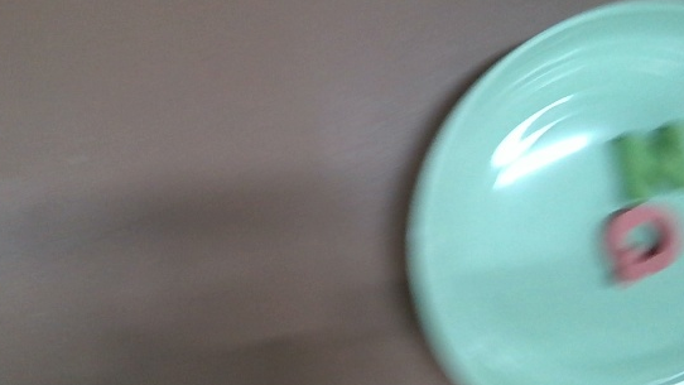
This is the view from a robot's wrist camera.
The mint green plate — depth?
The camera is 229 mm from the mint green plate.
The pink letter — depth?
The camera is 224 mm from the pink letter.
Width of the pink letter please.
Best guess: 32 mm.
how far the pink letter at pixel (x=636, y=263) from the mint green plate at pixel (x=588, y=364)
I get 52 mm.
